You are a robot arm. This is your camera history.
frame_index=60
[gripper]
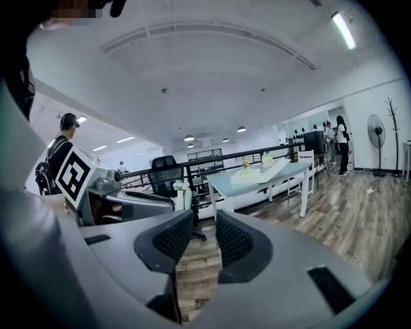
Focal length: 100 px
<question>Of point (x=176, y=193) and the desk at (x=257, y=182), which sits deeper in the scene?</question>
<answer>point (x=176, y=193)</answer>
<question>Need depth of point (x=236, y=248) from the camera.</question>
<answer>0.07 metres</answer>
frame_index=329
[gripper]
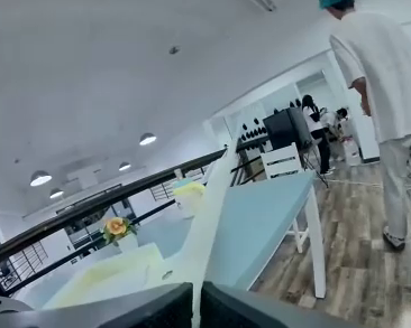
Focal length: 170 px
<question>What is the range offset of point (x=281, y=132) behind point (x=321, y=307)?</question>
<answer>1.35 metres</answer>
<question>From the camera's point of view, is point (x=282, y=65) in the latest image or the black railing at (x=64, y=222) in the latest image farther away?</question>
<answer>point (x=282, y=65) in the latest image</answer>
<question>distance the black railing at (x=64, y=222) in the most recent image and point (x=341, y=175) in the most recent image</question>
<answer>3.60 metres</answer>
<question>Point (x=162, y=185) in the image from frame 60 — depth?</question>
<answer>1.26 metres</answer>
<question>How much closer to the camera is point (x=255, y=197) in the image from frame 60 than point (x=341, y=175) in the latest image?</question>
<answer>0.66 metres</answer>
